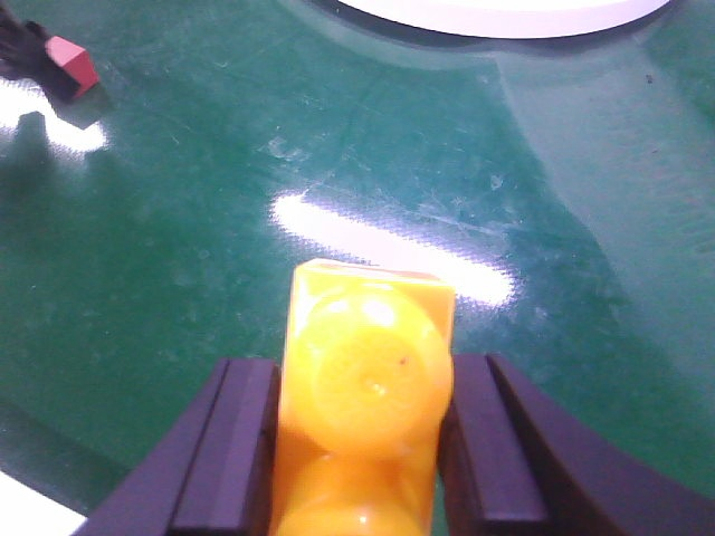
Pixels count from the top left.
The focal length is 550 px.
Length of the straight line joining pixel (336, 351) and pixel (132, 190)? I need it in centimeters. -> The distance is about 37.4 cm.
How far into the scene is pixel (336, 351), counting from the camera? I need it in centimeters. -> The depth is 9.6 cm.
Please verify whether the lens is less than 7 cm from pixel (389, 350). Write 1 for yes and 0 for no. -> 0
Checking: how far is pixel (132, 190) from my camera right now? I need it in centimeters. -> Maybe 42.4 cm.
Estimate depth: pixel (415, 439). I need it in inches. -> It's roughly 3.8 in from the lens.
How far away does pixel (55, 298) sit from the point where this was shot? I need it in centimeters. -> It's about 36.8 cm away.
